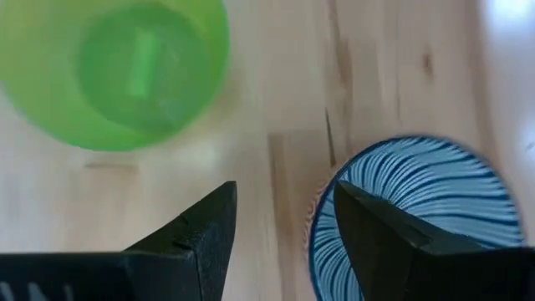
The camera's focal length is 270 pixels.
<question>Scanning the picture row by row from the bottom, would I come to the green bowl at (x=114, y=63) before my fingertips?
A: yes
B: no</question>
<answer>B</answer>
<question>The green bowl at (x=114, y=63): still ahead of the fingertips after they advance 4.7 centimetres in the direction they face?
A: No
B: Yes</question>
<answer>B</answer>
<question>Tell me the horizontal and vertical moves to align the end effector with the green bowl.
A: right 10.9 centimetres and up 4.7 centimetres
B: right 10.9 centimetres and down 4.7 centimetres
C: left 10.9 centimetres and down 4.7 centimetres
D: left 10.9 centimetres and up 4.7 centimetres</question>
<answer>D</answer>
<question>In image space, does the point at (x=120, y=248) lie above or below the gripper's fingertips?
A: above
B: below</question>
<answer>B</answer>
